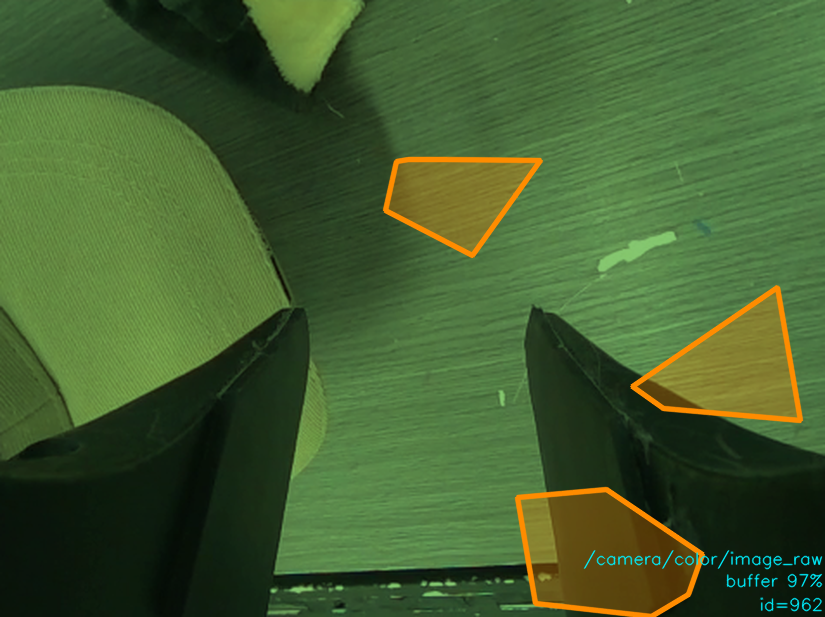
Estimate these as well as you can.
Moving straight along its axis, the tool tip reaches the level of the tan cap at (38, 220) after 1.9 inches.
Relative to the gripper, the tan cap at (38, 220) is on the left.
